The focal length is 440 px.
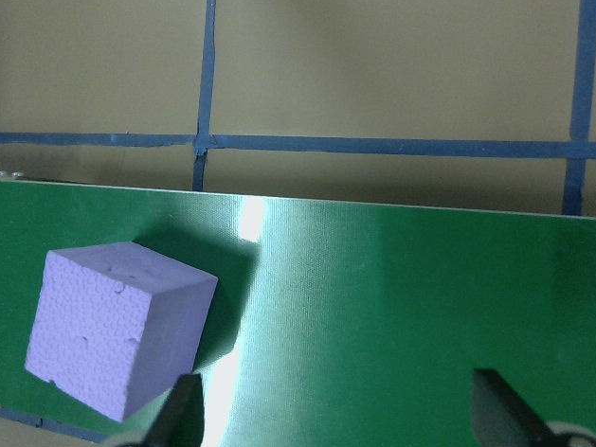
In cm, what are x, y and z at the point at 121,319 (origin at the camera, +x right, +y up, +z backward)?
(-8.0, -4.4, -20.1)

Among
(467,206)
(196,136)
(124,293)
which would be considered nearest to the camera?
(124,293)

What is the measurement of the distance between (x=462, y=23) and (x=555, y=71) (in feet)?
0.203

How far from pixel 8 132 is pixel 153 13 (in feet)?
0.551

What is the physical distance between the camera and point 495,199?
26.5 cm

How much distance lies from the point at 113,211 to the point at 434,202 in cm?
19.7

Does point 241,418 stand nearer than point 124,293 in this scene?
No

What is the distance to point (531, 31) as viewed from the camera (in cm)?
25.7

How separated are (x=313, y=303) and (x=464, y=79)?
0.166 metres

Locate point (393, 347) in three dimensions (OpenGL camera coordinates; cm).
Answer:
(4.8, -6.2, -21.8)

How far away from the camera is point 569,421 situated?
0.637 feet

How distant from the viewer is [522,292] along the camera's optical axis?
20.0cm

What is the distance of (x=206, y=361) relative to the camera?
0.248 meters

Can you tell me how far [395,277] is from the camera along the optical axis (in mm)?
217

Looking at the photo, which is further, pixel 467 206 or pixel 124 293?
pixel 467 206

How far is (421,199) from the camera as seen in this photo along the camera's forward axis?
10.92 inches

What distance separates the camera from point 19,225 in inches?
11.10

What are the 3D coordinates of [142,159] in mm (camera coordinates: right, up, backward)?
(-120, 49, -339)

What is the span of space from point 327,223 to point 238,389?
4.12 inches

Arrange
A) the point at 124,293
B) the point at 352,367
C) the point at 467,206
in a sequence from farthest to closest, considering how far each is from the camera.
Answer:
the point at 467,206
the point at 352,367
the point at 124,293

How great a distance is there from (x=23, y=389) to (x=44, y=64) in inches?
10.10

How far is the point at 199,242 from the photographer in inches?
9.78
